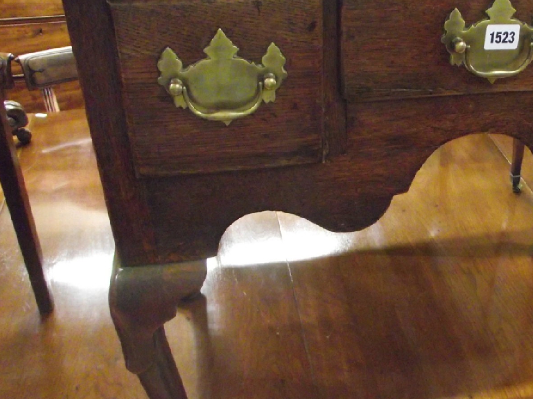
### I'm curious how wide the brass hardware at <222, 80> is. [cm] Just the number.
10.6

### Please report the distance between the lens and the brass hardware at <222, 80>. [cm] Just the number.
92.2

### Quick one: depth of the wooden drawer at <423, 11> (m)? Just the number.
0.948

